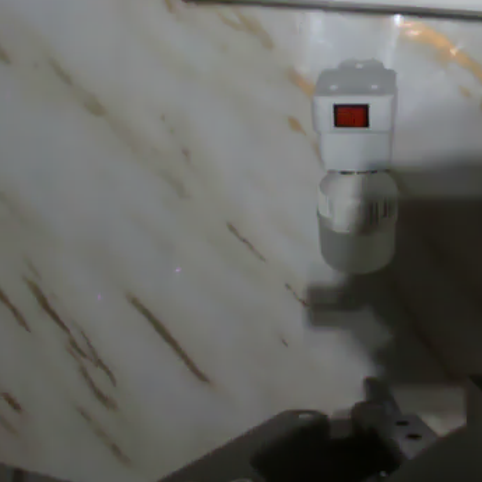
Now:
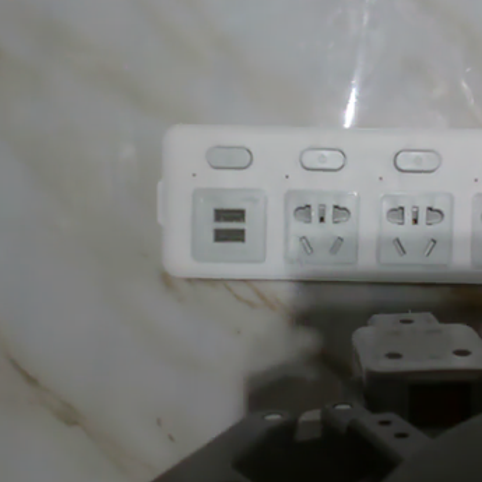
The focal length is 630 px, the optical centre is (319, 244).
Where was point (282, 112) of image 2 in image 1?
out of view
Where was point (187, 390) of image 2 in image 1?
[184, 96]
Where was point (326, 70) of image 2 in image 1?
out of view
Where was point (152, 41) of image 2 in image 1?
out of view
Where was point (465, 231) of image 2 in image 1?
out of view
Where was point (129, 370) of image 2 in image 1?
[138, 77]
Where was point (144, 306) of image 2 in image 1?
[150, 23]
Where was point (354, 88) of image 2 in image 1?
out of view
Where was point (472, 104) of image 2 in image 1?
out of view
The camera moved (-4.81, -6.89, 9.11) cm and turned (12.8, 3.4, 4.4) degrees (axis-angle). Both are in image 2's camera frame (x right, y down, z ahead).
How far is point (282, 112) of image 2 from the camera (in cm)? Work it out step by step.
In image 1: out of view, so can't triangulate
Depth by eye ≈ 30.9 cm
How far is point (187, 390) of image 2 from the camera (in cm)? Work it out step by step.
In image 1: (184, 96)
Lens distortion: small
With the camera's turn undone = (184, 96) rotated by (-12.8, -3.4, -4.4) degrees = (143, 250)
Disparity in y = 250 - 390 = -140 px
Pixels from centre = 250 - 244 = 6 px
Depth = (focal length × move down - pixels from centre × move ahead) / disparity = (630 × (-6.89) - 6 × 9.11) / (-140) = (-4340.7 - 54.66) / (-140) = -4395.36 / (-140) = 31.4 cm
